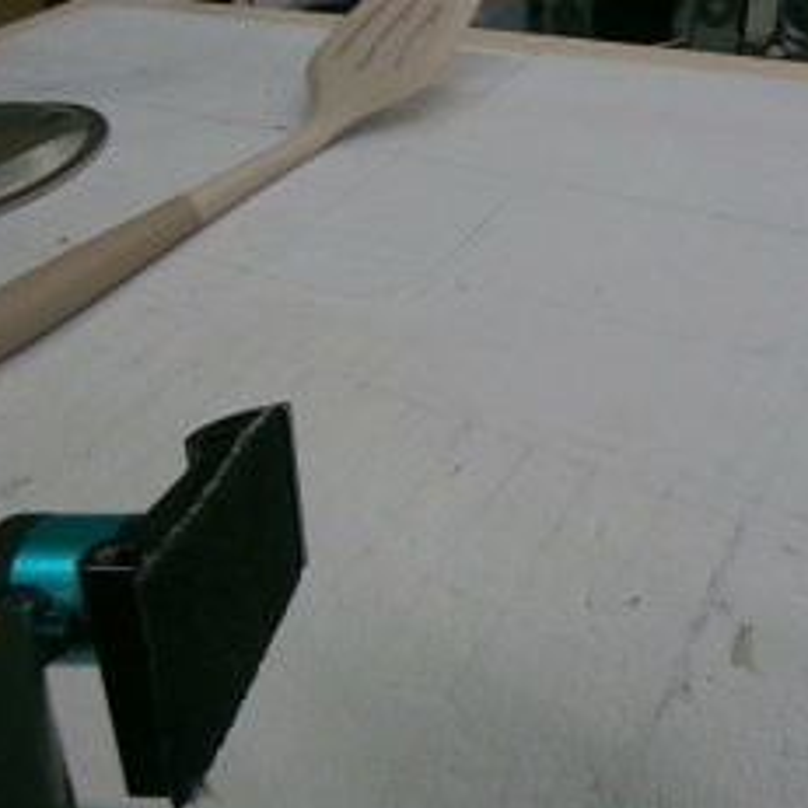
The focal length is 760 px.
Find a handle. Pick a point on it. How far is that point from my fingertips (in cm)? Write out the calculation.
Where the fingertips would meet: at (556, 463), depth: about 11.2 cm
Handle: at (29, 306), depth: about 25.8 cm
Ahead = object depth - fingertip depth = 25.8 - 11.2 = 14.6 cm
Right of the fingertips: about -16.8 cm
Down from the fingertips: about -4.5 cm
Straight-line distance = sqrt(ahead^2 + right^2 + down^2) = sqrt(14.6^2 + (-16.8)^2 + (-4.5)^2) = 22.7 cm
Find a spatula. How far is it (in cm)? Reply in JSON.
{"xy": [386, 50], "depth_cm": 36.4}
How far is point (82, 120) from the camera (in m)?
0.397
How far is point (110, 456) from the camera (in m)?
0.221
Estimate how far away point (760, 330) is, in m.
0.233
